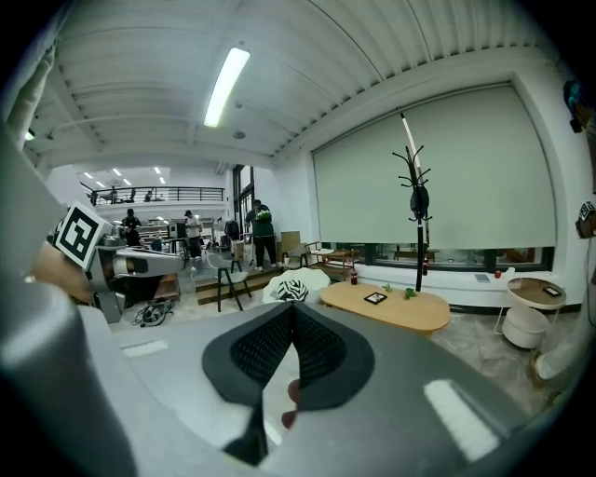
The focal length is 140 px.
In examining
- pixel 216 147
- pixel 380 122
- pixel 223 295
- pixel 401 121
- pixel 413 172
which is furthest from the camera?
pixel 216 147

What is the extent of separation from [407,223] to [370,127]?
1415 mm

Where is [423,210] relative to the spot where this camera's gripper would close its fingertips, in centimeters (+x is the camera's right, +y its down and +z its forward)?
(110.2, -23.7, 84.0)

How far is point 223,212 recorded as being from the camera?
623.4cm

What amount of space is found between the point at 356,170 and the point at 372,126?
2.242 feet

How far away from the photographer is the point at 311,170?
246.0 cm

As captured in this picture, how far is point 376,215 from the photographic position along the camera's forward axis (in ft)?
5.680

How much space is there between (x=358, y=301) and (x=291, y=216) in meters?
2.172

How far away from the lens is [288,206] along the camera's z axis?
287.9cm

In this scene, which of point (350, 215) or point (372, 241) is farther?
point (350, 215)

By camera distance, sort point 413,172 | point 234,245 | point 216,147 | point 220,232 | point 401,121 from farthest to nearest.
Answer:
point 220,232 > point 234,245 > point 216,147 > point 401,121 > point 413,172

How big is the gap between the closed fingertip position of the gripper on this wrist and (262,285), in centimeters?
240.6

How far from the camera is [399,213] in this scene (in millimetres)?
1502

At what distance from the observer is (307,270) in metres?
1.911

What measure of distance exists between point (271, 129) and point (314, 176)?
3.721 ft

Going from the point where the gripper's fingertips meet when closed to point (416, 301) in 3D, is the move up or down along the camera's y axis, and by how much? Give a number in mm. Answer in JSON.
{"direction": "down", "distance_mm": 432}

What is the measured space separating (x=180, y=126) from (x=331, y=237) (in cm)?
307.9

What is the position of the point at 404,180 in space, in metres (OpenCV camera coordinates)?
(1.326, -0.621, 1.389)

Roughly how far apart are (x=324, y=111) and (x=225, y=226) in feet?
18.389

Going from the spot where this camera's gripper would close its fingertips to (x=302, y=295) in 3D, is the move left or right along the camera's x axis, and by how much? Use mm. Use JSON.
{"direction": "right", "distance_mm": 87}

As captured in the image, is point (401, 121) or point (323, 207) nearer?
point (401, 121)

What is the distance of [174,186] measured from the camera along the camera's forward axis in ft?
15.818

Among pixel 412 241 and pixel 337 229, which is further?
pixel 337 229

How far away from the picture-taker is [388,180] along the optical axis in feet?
5.061

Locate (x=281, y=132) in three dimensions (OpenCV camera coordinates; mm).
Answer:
(-232, -1776, 2219)

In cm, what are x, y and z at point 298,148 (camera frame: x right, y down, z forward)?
(7.2, -158.1, 245.1)

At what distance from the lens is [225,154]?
2372 mm
